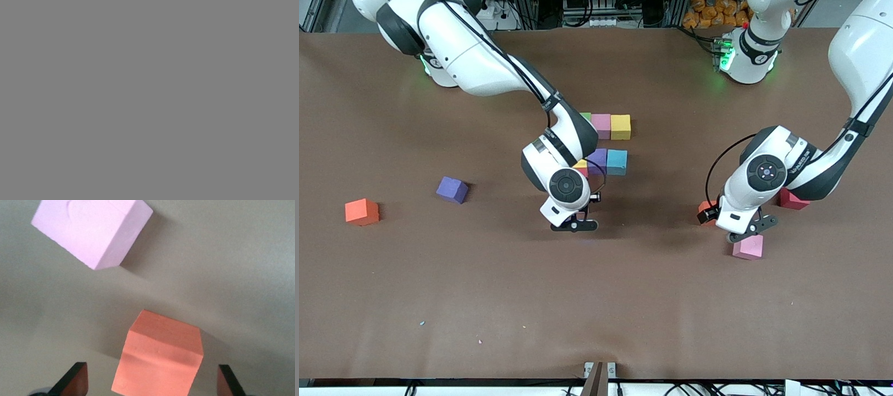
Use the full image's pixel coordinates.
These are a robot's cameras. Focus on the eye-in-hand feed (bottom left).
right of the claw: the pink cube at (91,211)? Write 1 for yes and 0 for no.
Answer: 0
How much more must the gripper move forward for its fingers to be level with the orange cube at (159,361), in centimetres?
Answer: 1.2 centimetres or so.
